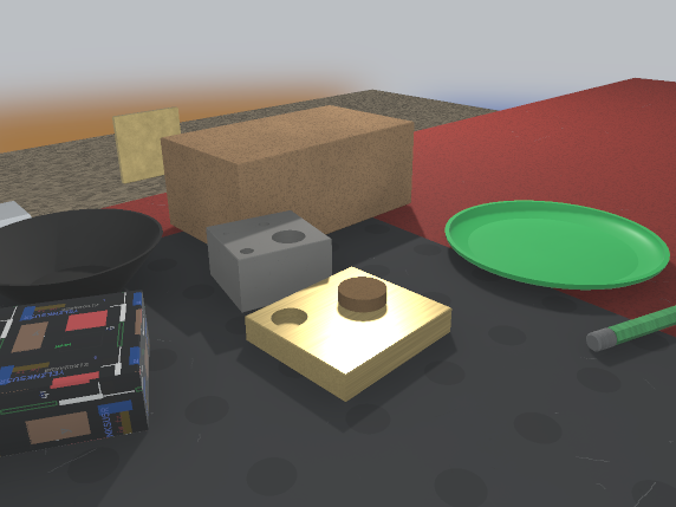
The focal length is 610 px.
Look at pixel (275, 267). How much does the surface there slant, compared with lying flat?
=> 90 deg
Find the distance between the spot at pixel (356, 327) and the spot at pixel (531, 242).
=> 19 cm
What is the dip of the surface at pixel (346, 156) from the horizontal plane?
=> 90 deg
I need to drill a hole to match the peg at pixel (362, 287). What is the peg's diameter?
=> 3 cm
